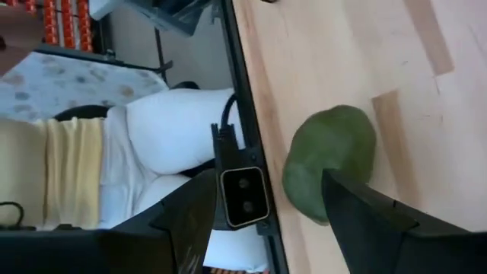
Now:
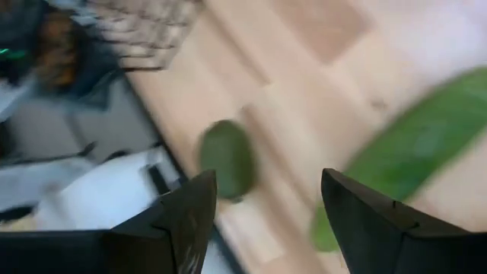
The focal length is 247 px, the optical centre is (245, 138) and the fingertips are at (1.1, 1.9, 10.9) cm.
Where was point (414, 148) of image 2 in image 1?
out of view
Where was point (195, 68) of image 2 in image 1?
[330, 19]
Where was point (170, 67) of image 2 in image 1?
[283, 1]
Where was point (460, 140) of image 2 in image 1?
out of view
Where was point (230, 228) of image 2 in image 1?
[290, 247]
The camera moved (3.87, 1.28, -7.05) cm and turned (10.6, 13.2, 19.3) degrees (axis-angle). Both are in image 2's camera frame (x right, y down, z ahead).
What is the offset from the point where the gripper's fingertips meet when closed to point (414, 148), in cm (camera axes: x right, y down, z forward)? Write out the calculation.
Same point in image 1: out of view, so can't triangulate
Estimated depth: about 14.7 cm
Right of the camera = (x - centre x) * depth / focal length = (414 - 245) * 14.7 / 247 = 10.1 cm
Down from the camera = (y - centre y) * depth / focal length = (148 - 138) * 14.7 / 247 = 0.6 cm
From the fingertips = (right, down, depth) - fingertips = (10.1, 0.6, 14.7) - (1.1, 1.9, 10.9) = (9.0, -1.3, 3.8) cm
Between the fingers? no
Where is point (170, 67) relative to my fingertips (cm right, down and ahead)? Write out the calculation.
Same point in image 1: (283, 1)
Lens distortion: small
Without the rotation = (283, 1) rotated by (-10.6, -13.2, -19.3) degrees = (189, 59)
Shift in x = 189 - 170 = 19 px
Pixels from centre = 189 - 245 = -56 px
Depth = (focal length * move right - pixels from centre * move ahead) / shift = (247 * 3.87 - (-56) * (-7.05)) / 19 = (955.89 - 394.8) / 19 = 561.09 / 19 = 29.5 cm
Right of the camera: about -9.1 cm
Down from the camera: about -8.6 cm
From the fingertips = (right, down, depth) - fingertips = (-9.1, -8.6, 29.5) - (1.1, 1.9, 10.9) = (-10.2, -10.5, 18.6) cm
Between the fingers? no
